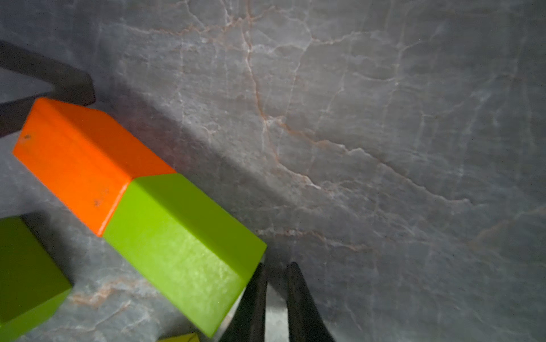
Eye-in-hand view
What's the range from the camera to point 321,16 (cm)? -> About 9.5 cm
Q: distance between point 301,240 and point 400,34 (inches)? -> About 4.1 in
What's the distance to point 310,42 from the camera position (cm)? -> About 9.6 cm
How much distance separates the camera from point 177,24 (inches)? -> About 4.2 in
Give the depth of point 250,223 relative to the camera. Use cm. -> About 10.2 cm
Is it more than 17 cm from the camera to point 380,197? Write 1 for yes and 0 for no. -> 0
